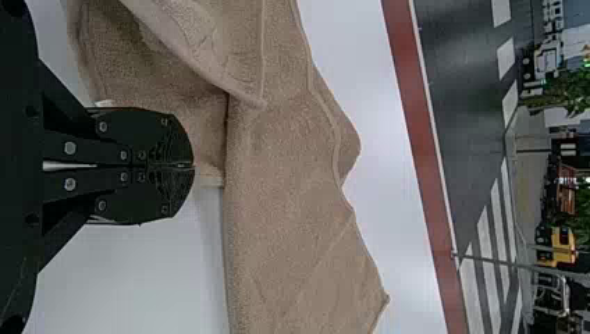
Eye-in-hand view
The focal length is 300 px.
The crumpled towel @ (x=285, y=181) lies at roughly 0.33 m from the camera.
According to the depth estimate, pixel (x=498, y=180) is 5.18 m from the camera.
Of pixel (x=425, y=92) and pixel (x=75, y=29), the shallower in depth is pixel (x=75, y=29).
